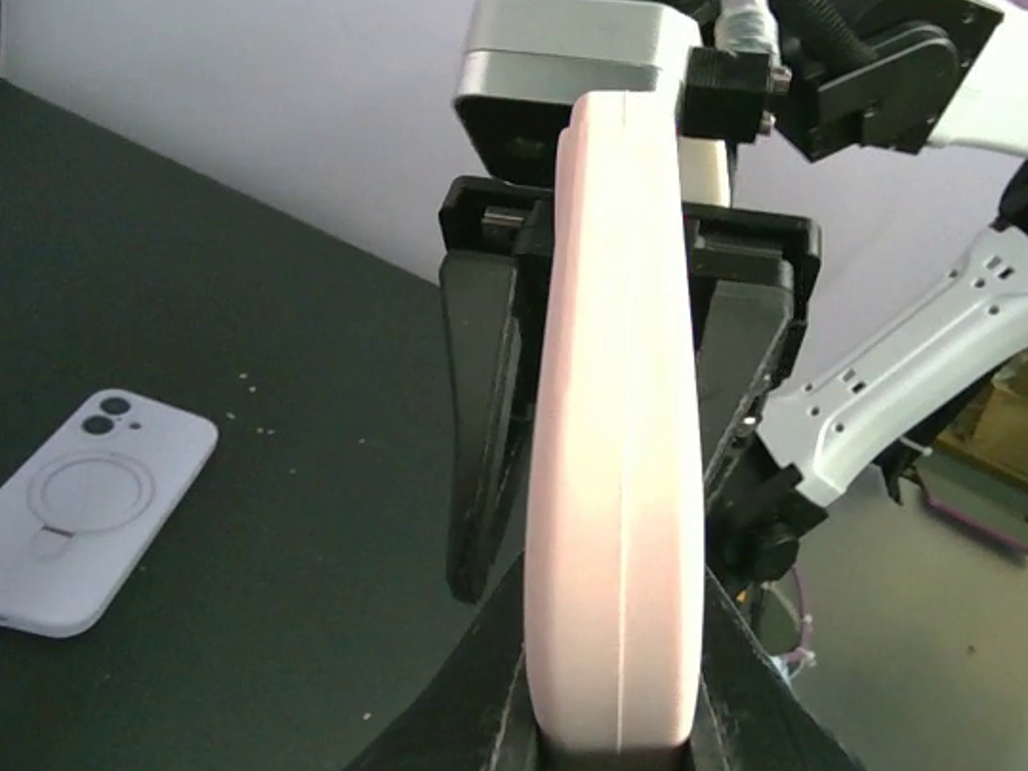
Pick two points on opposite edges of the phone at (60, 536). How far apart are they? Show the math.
Actual span ≈ 14.8 cm
Opposite edges: (0, 625), (152, 401)
Span in the image = √((152 − 0)² + (625 − 401)²) = 271 px
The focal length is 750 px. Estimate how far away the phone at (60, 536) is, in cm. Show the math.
Distance = focal length × actual span ÷ span in the image = 750 × 14.8 ÷ 271 = 41.0 cm
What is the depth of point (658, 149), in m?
0.091
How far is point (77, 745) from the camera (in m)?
0.323
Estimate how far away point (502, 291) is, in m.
0.180
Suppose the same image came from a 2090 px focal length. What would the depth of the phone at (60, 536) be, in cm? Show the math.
Distance = focal length × actual span ÷ span in the image = 2090 × 14.8 ÷ 271 = 114.1 cm
